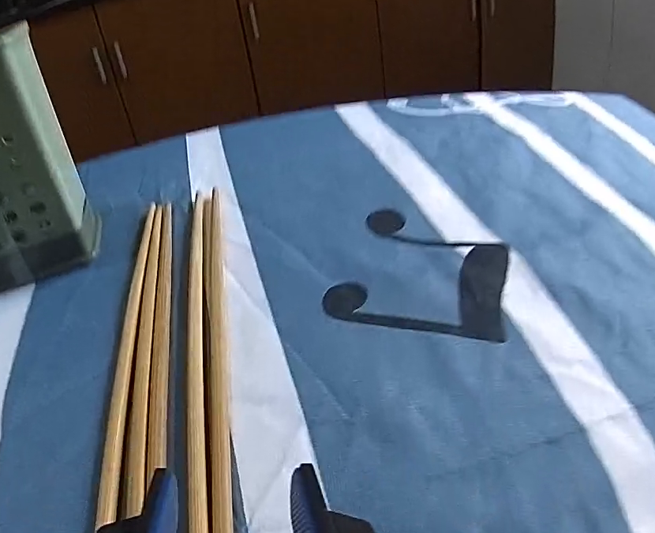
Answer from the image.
How far is the blue striped tabletop at (592, 336) from where the picture was taken? Roughly is fine.
=> 8 inches
In the actual world, the surface at (499, 18) is how far from the blue striped tabletop at (592, 336)? Roughly is fine.
=> 65 inches
Who's closer to the camera, the surface at (162, 36) or the surface at (499, 18)?
=> The surface at (162, 36)
If I'm looking through this camera, how far away is the surface at (206, 391)? Roughly is fine.
=> 7 inches
So how far away from us is the surface at (54, 441) in this picture? Roughly is fine.
=> 7 inches
Less than 3.1 inches from the camera: is that where the surface at (99, 508) is?
=> No
Given 30 inches, is the surface at (544, 180) nearer the camera than that?
=> Yes
Where along the depth axis is the surface at (257, 489), counting from the camera? Roughly is fine.
=> 6 inches
